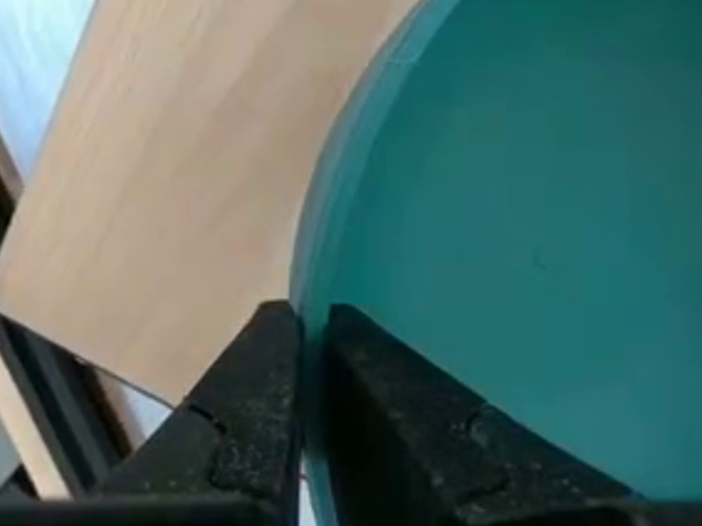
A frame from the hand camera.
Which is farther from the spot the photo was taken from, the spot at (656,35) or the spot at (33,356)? the spot at (33,356)
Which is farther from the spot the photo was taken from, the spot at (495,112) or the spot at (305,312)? the spot at (495,112)
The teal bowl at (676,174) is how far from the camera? around 13.9 cm
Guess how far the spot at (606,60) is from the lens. around 12.7 cm
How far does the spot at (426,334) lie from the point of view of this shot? around 13.2 cm
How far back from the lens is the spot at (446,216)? around 12.7 cm
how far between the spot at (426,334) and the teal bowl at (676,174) around 4.9 cm
